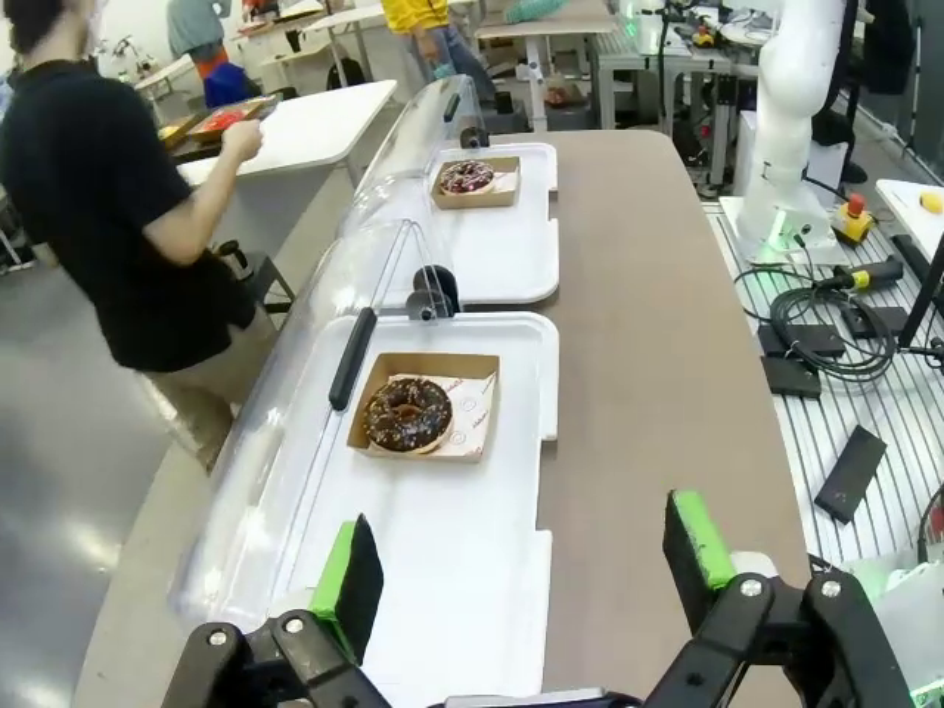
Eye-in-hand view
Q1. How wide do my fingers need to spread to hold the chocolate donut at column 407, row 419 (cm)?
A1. Around 8.9cm.

